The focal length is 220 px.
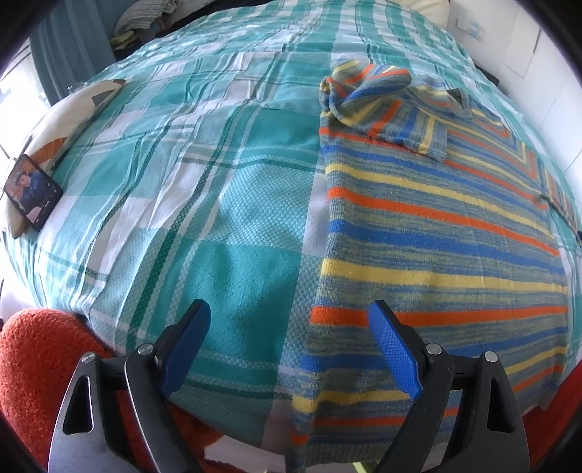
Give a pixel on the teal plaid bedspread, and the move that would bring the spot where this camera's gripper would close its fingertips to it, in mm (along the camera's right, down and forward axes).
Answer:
[218, 218], offset (-50, -52, 28)

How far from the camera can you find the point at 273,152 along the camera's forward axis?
0.188 meters

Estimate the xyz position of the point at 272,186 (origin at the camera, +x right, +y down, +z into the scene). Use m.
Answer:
(-0.012, -0.043, 0.170)

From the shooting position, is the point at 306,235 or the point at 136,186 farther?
the point at 136,186

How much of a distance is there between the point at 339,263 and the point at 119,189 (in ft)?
0.694

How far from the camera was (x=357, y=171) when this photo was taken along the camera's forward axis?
170 millimetres

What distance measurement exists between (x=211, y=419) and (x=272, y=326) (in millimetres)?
77

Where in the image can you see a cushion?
[62, 120]

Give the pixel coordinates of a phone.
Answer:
(32,191)

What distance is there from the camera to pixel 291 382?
11.5 centimetres

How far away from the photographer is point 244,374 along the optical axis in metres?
0.116

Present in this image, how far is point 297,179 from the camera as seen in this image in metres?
0.173

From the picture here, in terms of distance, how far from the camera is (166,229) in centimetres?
15.3

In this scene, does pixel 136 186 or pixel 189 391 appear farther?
pixel 136 186

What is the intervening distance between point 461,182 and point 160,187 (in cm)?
28.7

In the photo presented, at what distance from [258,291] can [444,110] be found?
356 mm

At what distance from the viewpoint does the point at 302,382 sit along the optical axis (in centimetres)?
11.2

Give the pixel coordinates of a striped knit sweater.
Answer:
[437,237]

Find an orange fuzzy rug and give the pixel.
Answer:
[40,357]

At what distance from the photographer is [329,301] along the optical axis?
4.89 inches

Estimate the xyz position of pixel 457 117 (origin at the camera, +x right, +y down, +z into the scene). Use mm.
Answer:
(255, -188, 228)

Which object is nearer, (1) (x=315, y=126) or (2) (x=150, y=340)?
(2) (x=150, y=340)
